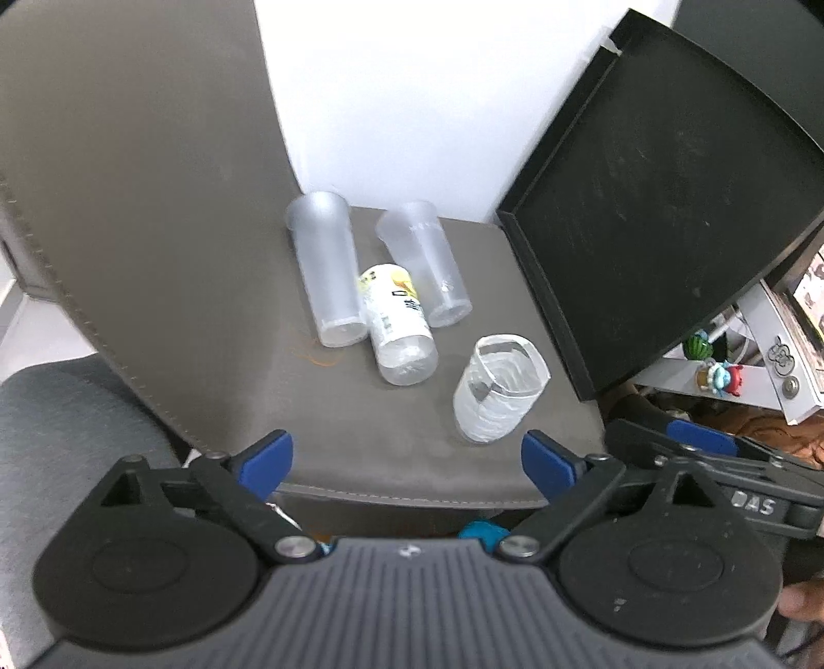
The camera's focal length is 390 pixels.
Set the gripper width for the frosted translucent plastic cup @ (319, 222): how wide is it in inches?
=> 2.6 in
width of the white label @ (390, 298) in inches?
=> 2.2 in
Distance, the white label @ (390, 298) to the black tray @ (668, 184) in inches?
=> 13.8 in
